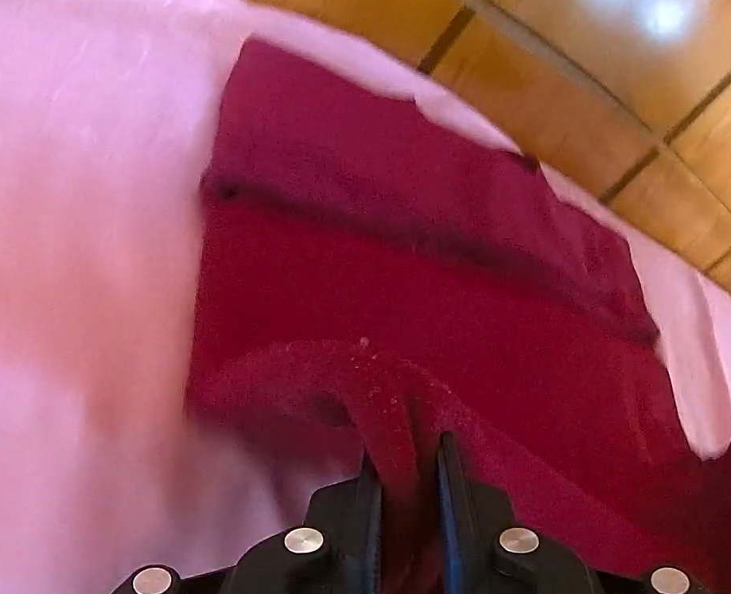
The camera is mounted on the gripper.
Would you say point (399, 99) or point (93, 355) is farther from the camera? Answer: Point (399, 99)
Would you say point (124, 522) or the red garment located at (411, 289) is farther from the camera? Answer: The red garment located at (411, 289)
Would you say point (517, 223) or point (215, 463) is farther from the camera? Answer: Point (517, 223)
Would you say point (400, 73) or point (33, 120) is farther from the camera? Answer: Point (400, 73)
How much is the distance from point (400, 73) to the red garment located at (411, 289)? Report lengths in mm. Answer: 340 millimeters
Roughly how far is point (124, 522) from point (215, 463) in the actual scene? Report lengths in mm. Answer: 45 millimeters
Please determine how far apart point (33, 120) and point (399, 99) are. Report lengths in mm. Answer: 273 millimeters
